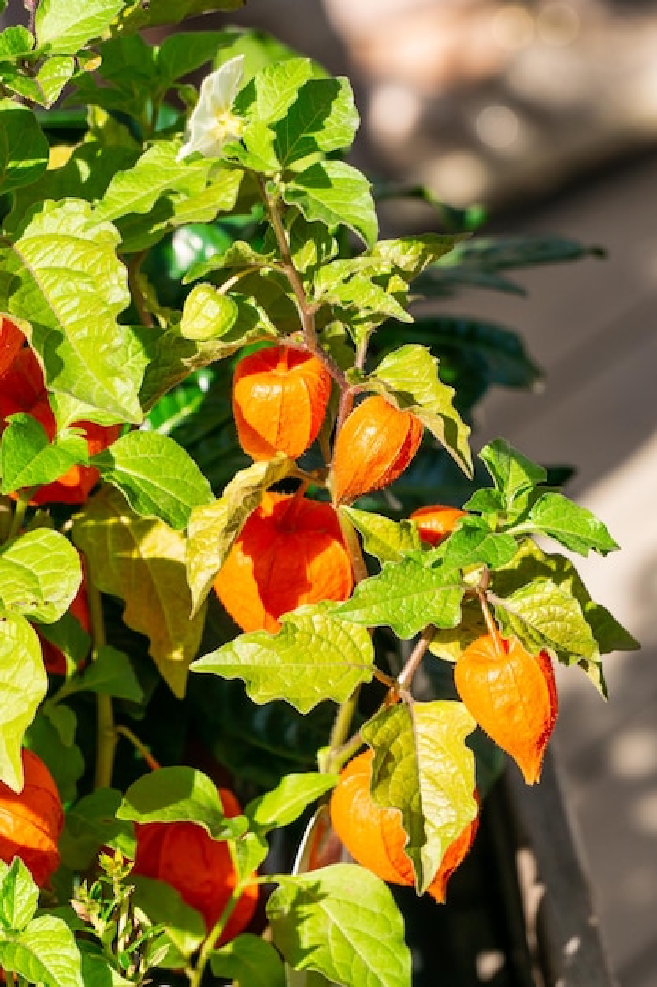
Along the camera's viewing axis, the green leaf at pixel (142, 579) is 32 in out.
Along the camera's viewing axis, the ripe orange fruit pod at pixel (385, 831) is 28 in out.
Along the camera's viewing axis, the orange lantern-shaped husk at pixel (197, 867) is 32 in out.
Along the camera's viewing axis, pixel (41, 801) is 29 in out.
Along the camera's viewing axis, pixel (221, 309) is 27 in out.
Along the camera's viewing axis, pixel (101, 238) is 28 in out.
